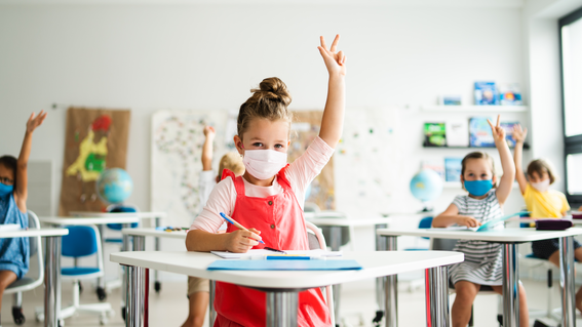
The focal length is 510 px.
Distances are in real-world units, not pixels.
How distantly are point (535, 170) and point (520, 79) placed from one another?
2420 millimetres

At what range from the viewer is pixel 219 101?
5.34m

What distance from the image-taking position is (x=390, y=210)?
539 cm

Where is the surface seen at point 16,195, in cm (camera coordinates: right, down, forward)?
(-144, 17, 260)

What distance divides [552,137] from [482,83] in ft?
3.04

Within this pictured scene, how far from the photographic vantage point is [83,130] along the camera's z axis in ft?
17.0

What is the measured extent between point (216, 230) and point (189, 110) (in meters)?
4.13

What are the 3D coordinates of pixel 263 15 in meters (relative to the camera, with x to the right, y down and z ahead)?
(-0.30, -1.58, 5.45)

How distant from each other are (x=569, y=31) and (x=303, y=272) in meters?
5.73

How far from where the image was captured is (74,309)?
346cm

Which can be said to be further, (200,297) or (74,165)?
(74,165)

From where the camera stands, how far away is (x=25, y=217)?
2.63 meters

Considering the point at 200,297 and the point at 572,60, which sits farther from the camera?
the point at 572,60

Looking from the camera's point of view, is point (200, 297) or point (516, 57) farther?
point (516, 57)

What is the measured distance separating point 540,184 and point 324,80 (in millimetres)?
2478

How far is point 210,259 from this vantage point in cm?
108

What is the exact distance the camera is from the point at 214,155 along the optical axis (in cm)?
521

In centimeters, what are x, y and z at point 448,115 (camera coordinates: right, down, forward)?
(167, -51, 552)

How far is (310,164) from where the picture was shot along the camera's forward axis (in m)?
1.44

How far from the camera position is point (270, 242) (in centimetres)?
133

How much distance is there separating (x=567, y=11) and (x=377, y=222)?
3.75 meters
